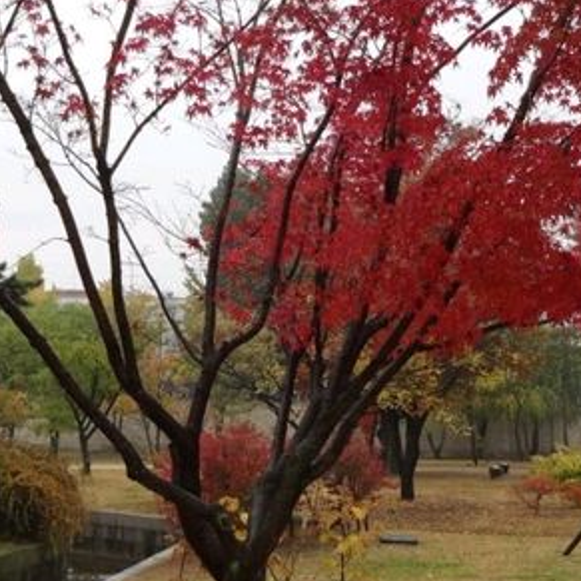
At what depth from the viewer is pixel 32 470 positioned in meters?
20.8

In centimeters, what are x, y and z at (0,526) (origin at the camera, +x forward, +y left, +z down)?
(2070, 536, 434)

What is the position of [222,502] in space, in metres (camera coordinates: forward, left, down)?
(7.85, 0.48, 1.47)

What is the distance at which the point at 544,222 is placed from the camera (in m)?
5.19

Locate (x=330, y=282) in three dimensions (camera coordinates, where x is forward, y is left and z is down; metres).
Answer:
(6.27, -0.22, -0.05)

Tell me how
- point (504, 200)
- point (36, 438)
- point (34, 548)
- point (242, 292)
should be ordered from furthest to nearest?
point (36, 438), point (34, 548), point (242, 292), point (504, 200)

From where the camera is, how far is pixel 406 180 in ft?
20.5

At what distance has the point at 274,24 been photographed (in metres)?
6.13

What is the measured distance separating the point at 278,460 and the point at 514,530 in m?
17.0

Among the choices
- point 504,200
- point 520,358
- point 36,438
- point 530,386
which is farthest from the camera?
point 36,438

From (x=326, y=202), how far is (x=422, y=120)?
84cm

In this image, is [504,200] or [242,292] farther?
[242,292]

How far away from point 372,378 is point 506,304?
34.0 inches

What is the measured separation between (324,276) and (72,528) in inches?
632

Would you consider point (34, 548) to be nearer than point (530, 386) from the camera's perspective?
Yes

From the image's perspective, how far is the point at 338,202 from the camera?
6.32m

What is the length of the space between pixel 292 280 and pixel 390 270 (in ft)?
5.54

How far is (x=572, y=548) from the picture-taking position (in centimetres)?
1772

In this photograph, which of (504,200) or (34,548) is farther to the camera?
(34,548)

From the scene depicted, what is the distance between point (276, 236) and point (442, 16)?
5.22 ft

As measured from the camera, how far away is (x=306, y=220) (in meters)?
6.63

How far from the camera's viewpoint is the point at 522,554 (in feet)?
58.9

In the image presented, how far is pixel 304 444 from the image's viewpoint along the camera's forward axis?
225 inches
